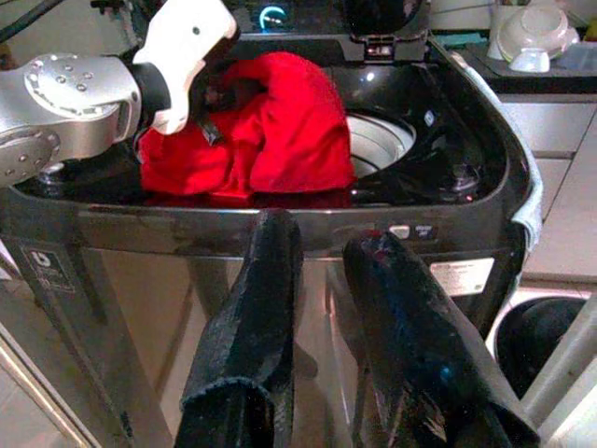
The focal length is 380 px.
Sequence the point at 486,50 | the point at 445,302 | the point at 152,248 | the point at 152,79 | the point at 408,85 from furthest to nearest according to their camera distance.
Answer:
the point at 486,50
the point at 408,85
the point at 152,248
the point at 152,79
the point at 445,302

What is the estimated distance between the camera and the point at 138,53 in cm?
28.1

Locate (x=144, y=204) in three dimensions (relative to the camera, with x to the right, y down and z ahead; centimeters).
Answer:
(-14.2, -1.3, 35.3)

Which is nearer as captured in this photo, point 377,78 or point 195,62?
point 195,62

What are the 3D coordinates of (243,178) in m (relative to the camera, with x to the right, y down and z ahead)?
(-0.052, -0.040, 0.376)

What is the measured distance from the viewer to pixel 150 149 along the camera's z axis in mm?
382

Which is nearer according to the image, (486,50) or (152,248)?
(152,248)

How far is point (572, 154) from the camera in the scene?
2.590 feet

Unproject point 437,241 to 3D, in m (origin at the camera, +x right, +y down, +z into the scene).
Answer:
(0.122, 0.020, 0.323)

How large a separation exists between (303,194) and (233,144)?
0.085m

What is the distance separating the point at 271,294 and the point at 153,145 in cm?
35.3

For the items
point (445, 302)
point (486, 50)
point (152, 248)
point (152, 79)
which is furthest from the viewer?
point (486, 50)

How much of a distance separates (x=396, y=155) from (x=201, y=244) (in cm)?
38.3

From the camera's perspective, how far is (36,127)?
0.219 metres

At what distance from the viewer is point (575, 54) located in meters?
0.803

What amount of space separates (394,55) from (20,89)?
515 mm

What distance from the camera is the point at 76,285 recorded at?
42.8 centimetres

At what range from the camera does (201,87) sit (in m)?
0.312

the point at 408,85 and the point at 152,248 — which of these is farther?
the point at 408,85

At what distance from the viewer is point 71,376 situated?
0.566 meters

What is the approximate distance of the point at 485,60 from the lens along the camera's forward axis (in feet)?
2.821

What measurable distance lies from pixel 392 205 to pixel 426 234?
39 mm

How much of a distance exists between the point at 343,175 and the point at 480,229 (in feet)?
0.464
